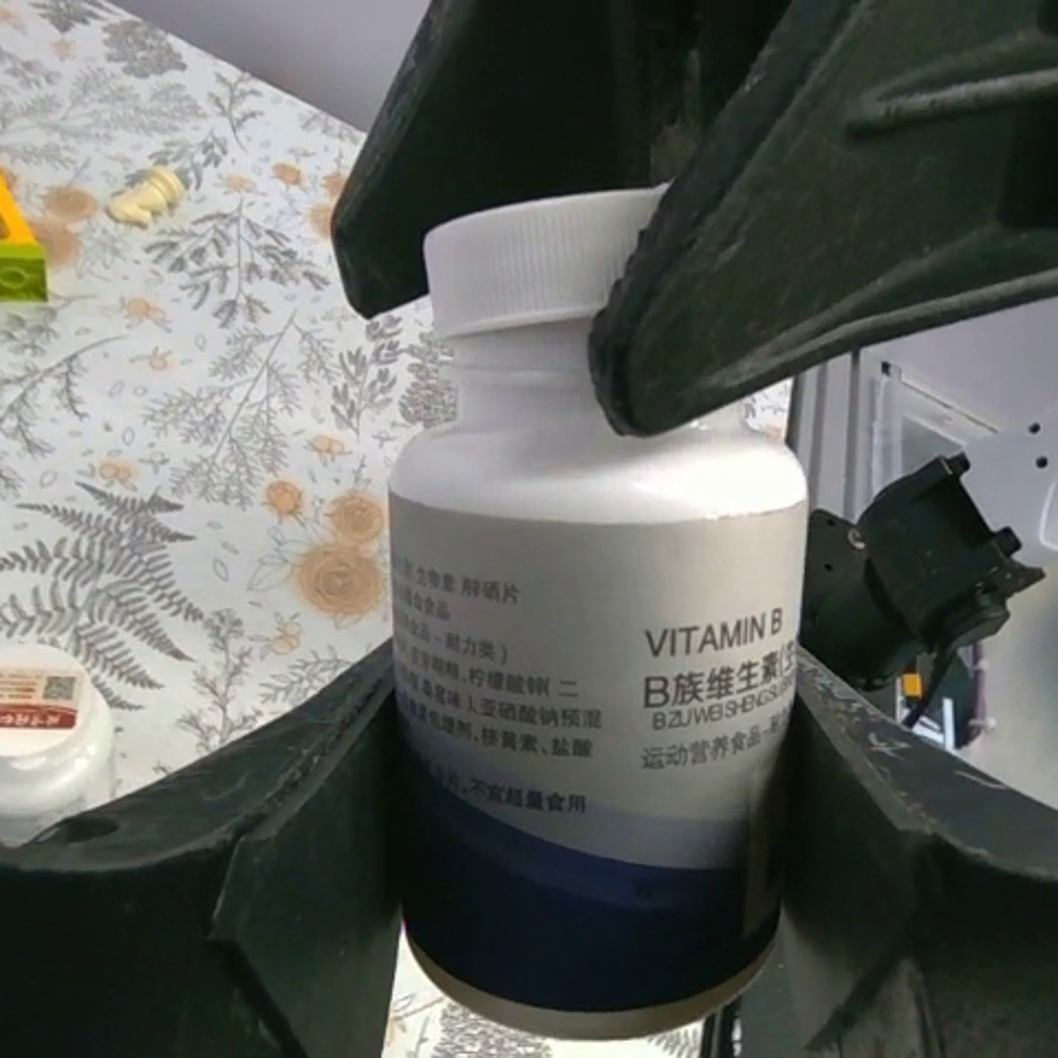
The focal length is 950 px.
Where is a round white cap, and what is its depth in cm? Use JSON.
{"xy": [527, 263], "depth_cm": 9.3}
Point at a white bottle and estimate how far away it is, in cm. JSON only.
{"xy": [598, 549], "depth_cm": 9.6}
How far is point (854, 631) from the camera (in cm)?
54.5
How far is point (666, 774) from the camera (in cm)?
10.1
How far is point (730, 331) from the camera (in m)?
0.089
